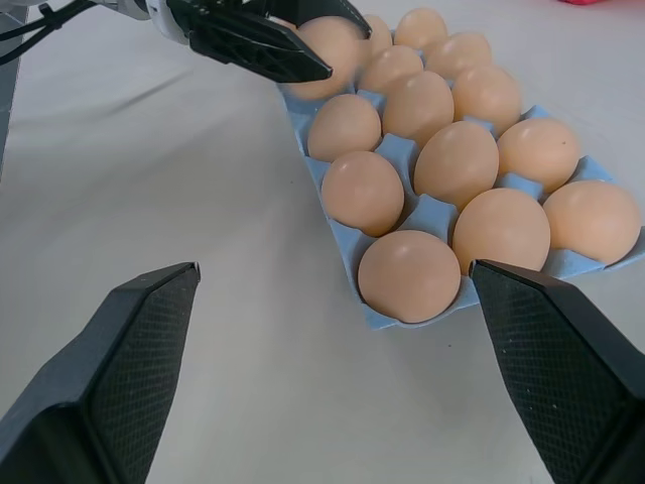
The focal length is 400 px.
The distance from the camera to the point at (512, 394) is 8.3 cm.
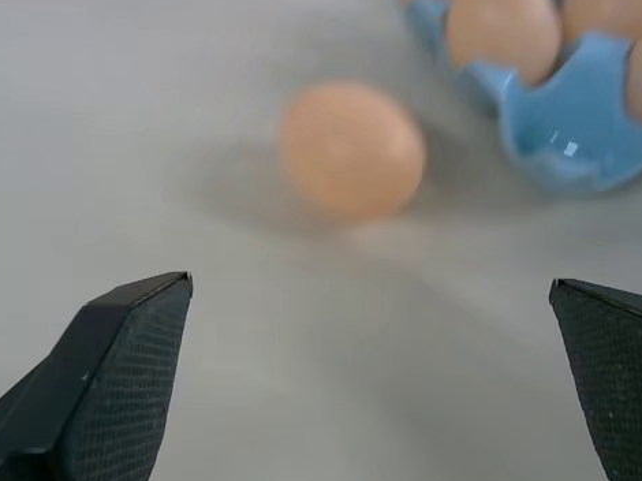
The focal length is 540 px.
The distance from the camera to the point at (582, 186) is 17.3 cm.
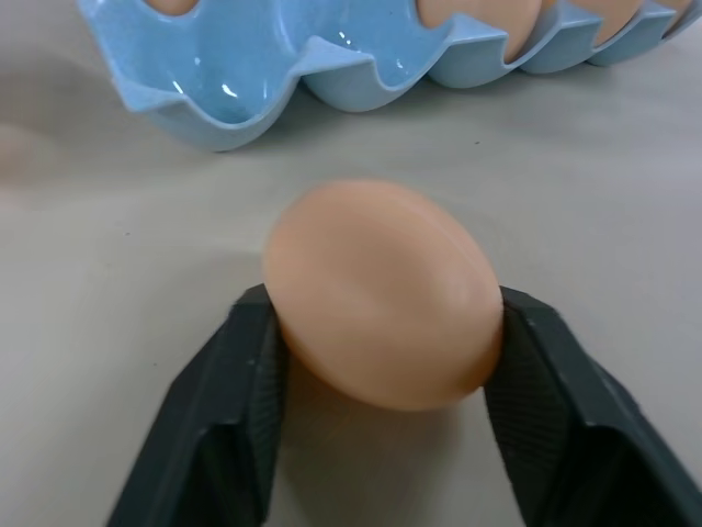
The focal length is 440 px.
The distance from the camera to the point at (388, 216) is 7.9 cm.
